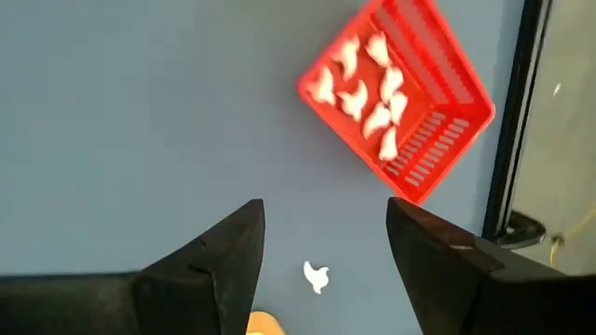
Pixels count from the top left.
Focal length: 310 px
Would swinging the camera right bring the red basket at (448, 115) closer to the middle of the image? yes
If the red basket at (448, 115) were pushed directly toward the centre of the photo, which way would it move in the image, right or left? left
